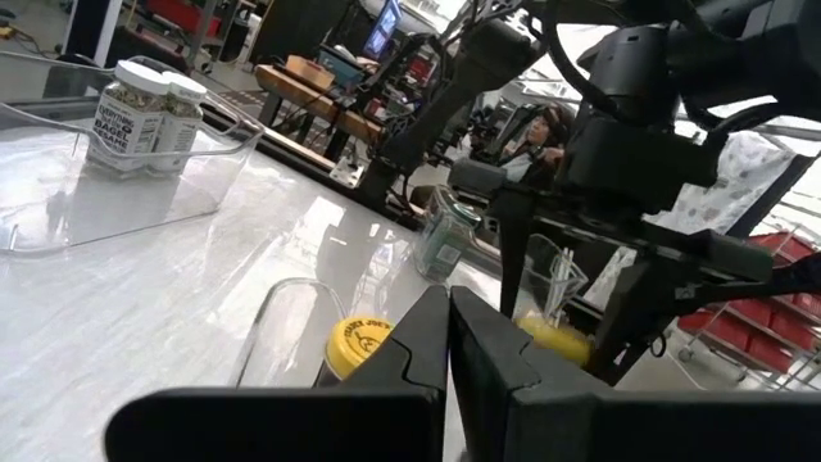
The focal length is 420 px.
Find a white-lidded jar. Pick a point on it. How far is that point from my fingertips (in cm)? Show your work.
Where the fingertips would meet: pixel (451, 307), depth ≈ 11.0 cm
White-lidded jar: pixel (130, 108), depth ≈ 40.2 cm
Forward = object depth - fingertip depth = 40.2 - 11.0 = 29.2 cm
Right of the fingertips ≈ -28.7 cm
Down from the fingertips ≈ -14.2 cm
Distance = √(forward² + right² + down²) = √(29.2² + (-28.7)² + (-14.2)²) = 43.3 cm
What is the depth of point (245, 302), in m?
0.368
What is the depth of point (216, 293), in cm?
35.9
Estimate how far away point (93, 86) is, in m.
0.483
